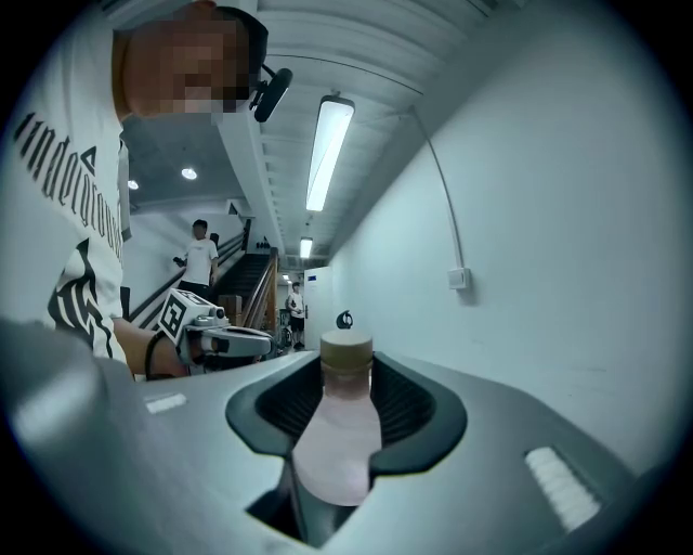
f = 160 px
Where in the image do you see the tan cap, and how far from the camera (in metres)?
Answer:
347,349, 0.09 m
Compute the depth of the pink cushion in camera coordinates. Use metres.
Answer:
This photo doesn't show any pink cushion.
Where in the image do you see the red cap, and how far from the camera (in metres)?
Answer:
I can't see the red cap here.
